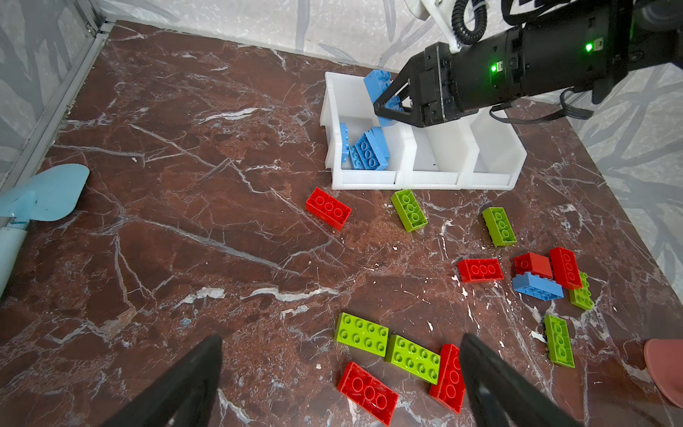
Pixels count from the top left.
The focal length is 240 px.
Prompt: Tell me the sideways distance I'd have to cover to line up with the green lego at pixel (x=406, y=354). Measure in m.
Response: 0.086 to the right

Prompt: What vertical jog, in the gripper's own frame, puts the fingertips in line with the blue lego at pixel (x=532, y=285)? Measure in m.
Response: 0.178 down

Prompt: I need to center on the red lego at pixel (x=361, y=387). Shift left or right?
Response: right

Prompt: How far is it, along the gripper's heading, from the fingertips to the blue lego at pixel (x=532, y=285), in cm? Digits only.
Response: 22.5

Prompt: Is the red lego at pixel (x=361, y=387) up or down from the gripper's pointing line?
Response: down

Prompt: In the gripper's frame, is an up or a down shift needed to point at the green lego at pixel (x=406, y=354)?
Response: down

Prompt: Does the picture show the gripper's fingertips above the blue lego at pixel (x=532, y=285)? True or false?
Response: False

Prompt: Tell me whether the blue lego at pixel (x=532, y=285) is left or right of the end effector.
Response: right

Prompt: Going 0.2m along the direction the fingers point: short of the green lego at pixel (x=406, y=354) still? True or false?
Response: False

